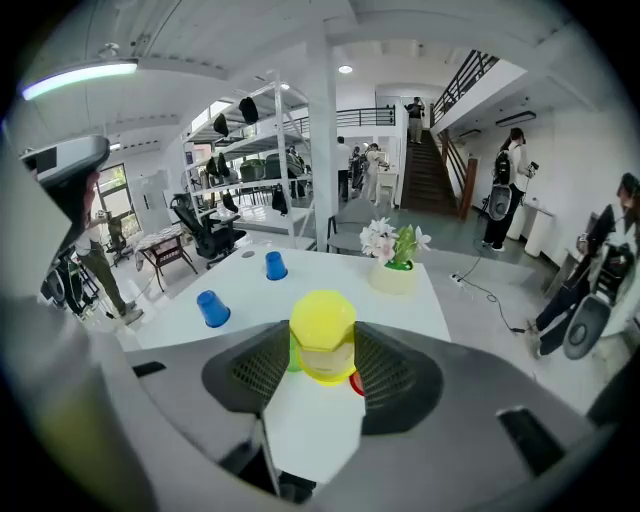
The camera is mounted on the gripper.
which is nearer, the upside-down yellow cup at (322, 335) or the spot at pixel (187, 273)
That would be the upside-down yellow cup at (322, 335).
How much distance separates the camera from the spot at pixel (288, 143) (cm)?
Approximately 153.3 cm.
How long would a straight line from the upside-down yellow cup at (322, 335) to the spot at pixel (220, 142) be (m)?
About 7.407 m apart.
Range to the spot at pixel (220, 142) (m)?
Its depth is about 4.547 m.
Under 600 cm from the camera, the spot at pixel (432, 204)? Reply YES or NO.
YES
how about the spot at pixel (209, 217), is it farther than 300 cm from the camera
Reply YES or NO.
NO
